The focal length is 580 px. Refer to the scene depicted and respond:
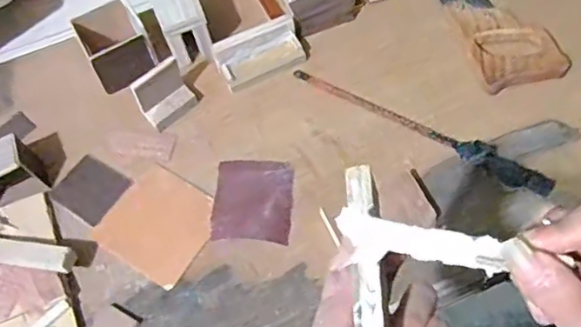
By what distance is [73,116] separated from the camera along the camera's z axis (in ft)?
2.28

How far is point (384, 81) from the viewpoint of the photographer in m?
0.70

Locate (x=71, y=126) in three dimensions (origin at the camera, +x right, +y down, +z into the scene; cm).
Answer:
(-25.9, -4.4, 68.9)

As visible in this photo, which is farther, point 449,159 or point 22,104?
point 22,104

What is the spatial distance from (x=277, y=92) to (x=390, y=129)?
14.1 centimetres

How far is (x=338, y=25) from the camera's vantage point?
2.430 feet

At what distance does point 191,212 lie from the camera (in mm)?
626

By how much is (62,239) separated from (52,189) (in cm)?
6.6

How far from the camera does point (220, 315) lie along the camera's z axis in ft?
1.88

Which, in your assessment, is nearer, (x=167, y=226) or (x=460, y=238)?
(x=460, y=238)

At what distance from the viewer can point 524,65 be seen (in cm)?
66.9

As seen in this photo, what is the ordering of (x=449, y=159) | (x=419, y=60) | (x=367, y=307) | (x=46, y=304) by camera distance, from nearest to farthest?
(x=367, y=307) < (x=46, y=304) < (x=449, y=159) < (x=419, y=60)

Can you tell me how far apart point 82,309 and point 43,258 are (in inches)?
2.51

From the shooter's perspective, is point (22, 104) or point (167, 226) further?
point (22, 104)

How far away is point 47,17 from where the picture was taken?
0.77 m

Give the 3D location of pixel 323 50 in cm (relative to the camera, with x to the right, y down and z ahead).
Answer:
(4.2, -14.1, 72.6)

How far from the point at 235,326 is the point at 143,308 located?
0.305 feet

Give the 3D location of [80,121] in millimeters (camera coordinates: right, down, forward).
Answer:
(-250, -50, 692)

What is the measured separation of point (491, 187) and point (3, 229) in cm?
51.2

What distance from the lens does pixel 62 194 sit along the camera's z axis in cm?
64.3

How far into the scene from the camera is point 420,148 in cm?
65.0

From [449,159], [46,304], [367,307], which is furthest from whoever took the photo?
[449,159]

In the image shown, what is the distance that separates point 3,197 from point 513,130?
22.57 inches
